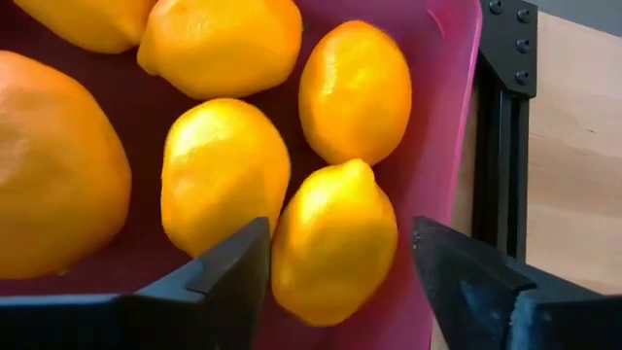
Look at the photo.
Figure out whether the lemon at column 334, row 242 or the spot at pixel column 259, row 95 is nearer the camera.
The lemon at column 334, row 242
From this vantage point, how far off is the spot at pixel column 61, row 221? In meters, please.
Around 0.099 m
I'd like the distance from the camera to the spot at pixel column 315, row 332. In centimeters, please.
Around 15.3 cm
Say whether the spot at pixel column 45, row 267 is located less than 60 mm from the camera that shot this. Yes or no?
No
